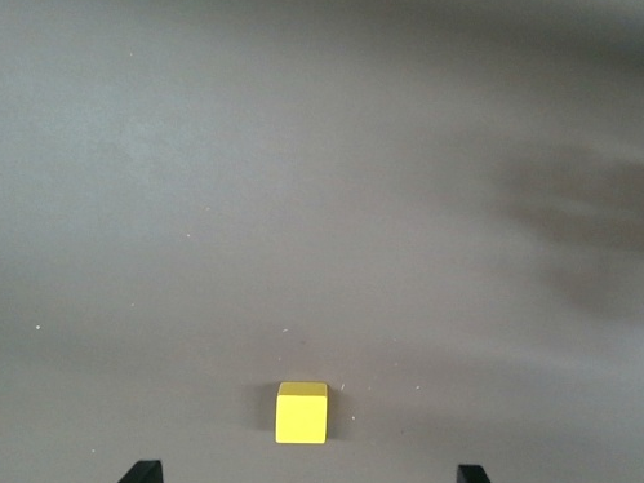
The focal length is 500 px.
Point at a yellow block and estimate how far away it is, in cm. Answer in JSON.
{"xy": [301, 413], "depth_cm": 48.9}
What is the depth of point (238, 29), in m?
0.50
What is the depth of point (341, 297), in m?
0.53
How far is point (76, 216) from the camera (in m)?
0.52
